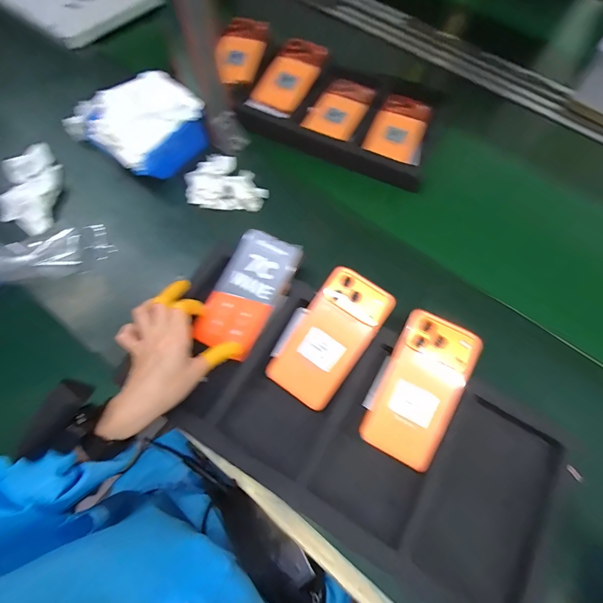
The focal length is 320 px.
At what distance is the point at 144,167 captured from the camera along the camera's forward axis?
18.52 inches

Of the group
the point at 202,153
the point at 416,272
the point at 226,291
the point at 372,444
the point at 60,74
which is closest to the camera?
the point at 372,444

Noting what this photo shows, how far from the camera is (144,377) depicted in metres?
0.325

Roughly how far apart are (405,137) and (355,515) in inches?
21.75

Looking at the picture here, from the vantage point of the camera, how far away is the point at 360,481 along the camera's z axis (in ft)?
1.137

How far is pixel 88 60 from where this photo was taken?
24.58 inches

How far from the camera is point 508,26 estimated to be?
96.8cm

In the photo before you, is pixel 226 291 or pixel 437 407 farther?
pixel 226 291

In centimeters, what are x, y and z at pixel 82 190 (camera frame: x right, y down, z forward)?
(-34.2, -17.3, 50.6)

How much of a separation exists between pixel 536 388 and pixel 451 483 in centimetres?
16.8

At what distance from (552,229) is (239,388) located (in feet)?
2.571

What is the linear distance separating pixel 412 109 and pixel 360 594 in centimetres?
68.7

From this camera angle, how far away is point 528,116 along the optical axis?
3.891ft

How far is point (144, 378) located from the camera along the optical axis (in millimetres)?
324

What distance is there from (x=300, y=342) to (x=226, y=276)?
127mm

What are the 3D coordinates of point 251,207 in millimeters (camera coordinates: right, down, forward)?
(-75, -141, 486)

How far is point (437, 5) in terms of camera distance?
0.919m

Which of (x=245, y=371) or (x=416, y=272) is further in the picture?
(x=416, y=272)

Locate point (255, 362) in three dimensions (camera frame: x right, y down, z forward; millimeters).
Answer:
(-55, 73, 386)

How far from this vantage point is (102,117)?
480 millimetres

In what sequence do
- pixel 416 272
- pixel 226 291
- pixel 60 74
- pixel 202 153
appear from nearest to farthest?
pixel 226 291 < pixel 416 272 < pixel 202 153 < pixel 60 74

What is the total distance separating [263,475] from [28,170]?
55.5cm

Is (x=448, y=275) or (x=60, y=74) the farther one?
(x=60, y=74)
